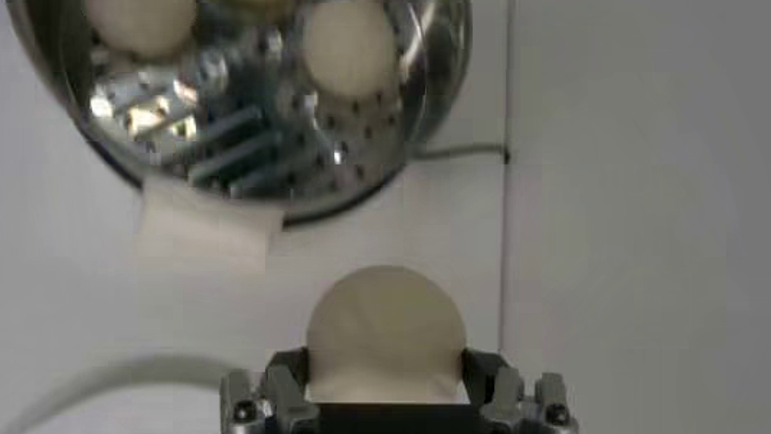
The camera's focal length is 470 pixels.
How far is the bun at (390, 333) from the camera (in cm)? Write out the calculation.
True span ≈ 7.8 cm
Edge pixels: (307, 333), (466, 333)
Span in pixels = 466 - 307 = 159 px
Distance from the camera = focal length × true span / span in pixels = 470 × 7.8 / 159 = 23.1 cm
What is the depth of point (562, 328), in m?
0.436
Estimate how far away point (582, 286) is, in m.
0.416
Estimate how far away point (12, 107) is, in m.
0.457
